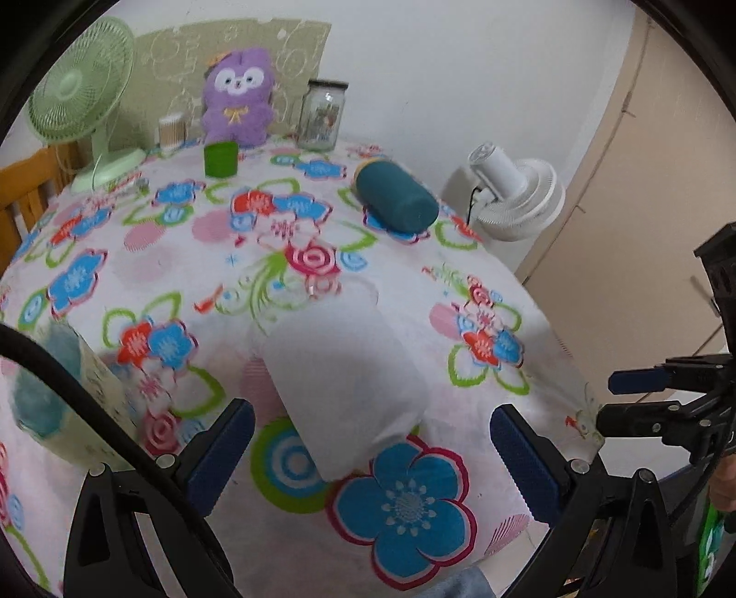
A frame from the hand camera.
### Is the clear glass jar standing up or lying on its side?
Standing upright

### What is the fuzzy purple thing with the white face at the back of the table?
It is a plush toy with a small yellow bow.

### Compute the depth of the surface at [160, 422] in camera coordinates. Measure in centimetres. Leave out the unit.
12.6

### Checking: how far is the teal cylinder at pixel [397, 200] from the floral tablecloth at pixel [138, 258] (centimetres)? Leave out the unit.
27.1

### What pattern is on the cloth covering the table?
It has colorful flowers, circles and green leafy swirls on a white background.

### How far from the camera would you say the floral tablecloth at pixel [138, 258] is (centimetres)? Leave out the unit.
19.7

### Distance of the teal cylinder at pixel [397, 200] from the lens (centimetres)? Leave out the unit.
27.8

